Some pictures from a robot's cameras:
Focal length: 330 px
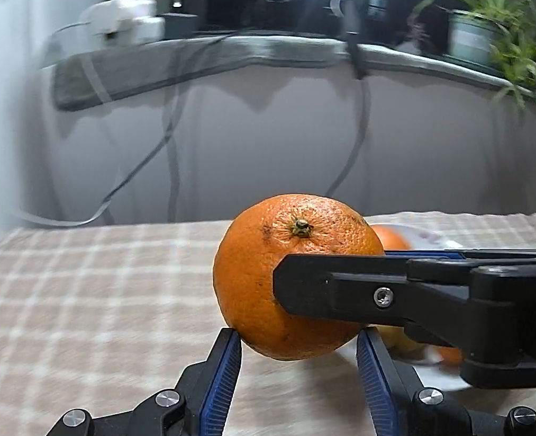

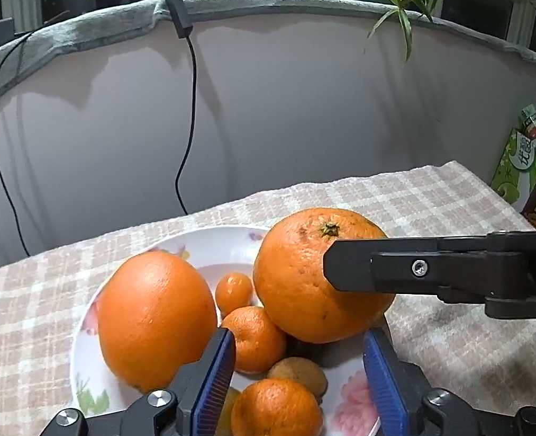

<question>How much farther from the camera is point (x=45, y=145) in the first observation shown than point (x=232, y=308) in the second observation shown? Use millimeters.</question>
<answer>250 millimeters</answer>
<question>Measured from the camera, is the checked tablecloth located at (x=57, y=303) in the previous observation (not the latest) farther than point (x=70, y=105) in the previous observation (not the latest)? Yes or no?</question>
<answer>no</answer>
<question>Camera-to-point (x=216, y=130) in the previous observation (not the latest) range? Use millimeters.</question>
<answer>approx. 469 millimeters</answer>
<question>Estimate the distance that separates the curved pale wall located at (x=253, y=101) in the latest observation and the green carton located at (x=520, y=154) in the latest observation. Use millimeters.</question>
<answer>approx. 623 millimeters</answer>
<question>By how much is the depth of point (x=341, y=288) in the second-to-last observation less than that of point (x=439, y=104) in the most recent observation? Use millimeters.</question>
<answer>421 millimeters</answer>
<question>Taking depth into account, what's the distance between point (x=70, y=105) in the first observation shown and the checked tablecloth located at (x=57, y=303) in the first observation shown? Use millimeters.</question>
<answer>approx. 307 millimeters</answer>
